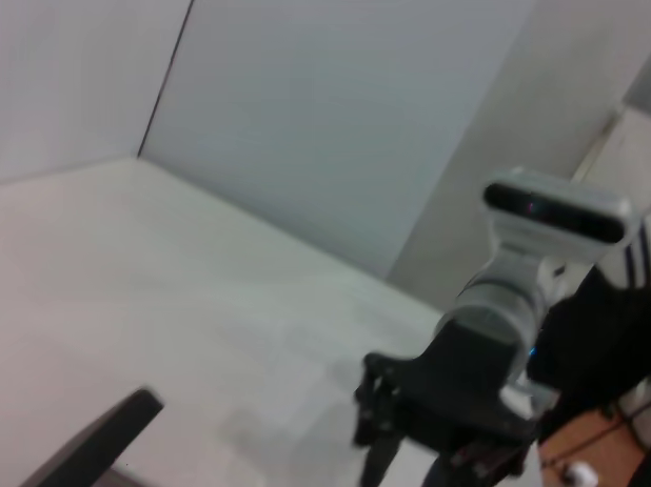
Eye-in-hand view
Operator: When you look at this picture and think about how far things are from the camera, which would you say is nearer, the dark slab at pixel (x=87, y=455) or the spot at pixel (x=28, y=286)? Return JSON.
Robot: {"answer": "dark slab at pixel (x=87, y=455)"}
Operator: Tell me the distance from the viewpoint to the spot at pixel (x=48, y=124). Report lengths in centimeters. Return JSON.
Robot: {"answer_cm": 65}
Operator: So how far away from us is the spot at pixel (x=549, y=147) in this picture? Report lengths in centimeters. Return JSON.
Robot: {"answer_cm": 175}
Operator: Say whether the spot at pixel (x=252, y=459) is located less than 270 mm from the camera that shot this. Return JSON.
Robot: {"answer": false}
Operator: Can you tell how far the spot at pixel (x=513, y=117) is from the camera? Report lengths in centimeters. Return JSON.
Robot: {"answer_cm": 172}
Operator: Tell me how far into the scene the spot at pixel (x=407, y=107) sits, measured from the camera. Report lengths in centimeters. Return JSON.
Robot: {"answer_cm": 82}
